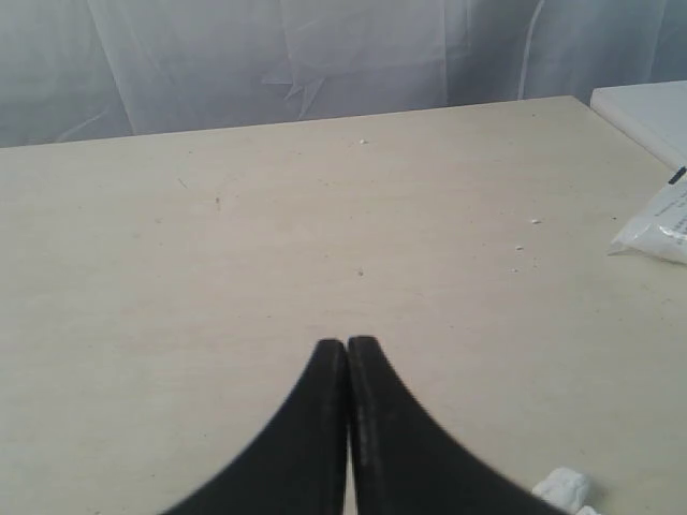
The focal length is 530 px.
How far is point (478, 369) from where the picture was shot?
329 mm

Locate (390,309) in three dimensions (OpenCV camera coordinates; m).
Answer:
(0.034, 0.053, 0.377)

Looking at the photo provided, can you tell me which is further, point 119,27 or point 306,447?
point 119,27

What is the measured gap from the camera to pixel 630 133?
583 mm

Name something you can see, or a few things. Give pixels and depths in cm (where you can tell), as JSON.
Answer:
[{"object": "small white scrap", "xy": [566, 488], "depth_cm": 25.4}, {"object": "clear plastic bag", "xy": [656, 223]}, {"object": "white box", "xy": [645, 113], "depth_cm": 59.2}]

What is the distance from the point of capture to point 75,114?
772 millimetres

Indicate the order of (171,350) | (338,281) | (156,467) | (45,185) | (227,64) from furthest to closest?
(227,64) → (45,185) → (338,281) → (171,350) → (156,467)

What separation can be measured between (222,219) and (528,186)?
0.289 meters

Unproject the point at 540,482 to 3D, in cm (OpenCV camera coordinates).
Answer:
(10.0, 12.4, 26.9)

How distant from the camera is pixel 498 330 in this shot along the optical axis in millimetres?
354

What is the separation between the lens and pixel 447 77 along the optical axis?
2.566ft

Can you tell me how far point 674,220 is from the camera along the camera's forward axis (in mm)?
404

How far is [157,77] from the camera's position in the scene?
74.7cm

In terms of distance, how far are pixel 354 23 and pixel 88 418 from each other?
0.594 m

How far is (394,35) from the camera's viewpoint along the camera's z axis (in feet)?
2.425

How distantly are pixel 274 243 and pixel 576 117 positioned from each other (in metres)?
0.403

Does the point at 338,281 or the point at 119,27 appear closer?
the point at 338,281

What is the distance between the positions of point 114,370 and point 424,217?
275mm
